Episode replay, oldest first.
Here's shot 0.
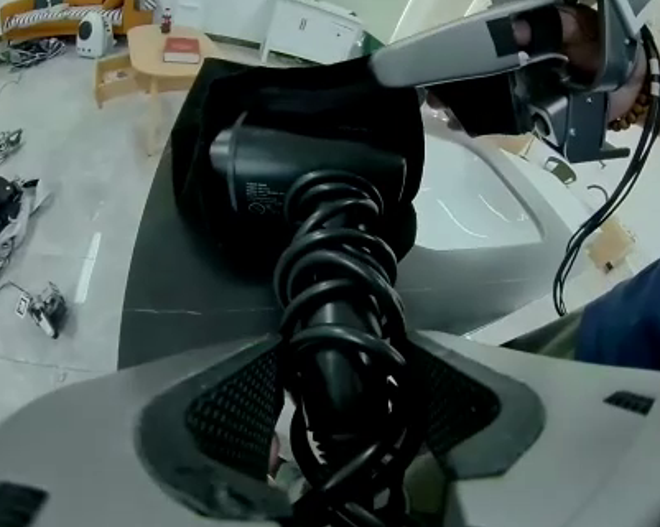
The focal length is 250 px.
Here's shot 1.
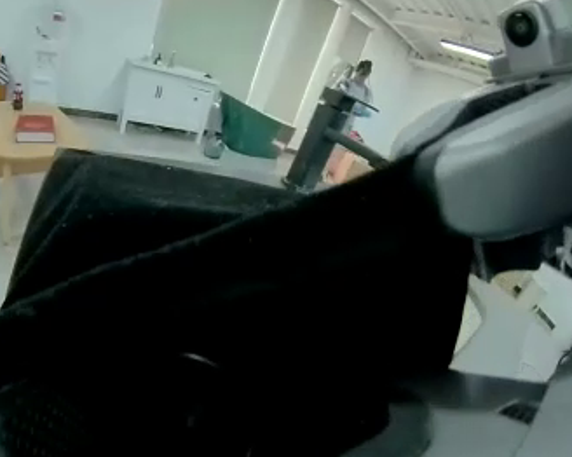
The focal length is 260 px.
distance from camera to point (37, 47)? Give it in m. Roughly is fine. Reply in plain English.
From where the picture was taken, point (37, 47) is about 1.47 meters away.
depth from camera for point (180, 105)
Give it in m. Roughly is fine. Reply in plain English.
Relative to the camera, point (180, 105) sits at a depth of 2.66 meters.
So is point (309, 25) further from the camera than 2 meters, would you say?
yes
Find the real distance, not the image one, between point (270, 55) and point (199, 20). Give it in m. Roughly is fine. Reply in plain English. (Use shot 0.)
distance from point (270, 55) to point (199, 20) is roughly 0.92 meters
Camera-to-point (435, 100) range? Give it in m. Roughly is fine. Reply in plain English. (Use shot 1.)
As far as I can tell, point (435, 100) is 5.04 meters from the camera.
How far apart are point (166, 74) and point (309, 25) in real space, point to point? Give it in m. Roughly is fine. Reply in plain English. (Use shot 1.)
Between point (166, 74) and point (309, 25), the distance is 2.47 meters.
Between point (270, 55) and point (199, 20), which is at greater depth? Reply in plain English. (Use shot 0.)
Comparing how far point (270, 55) and point (199, 20) are from the camera, the farther is point (270, 55).
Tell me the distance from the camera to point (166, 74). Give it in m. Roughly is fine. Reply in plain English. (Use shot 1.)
The distance between the lens and point (166, 74) is 2.35 meters.
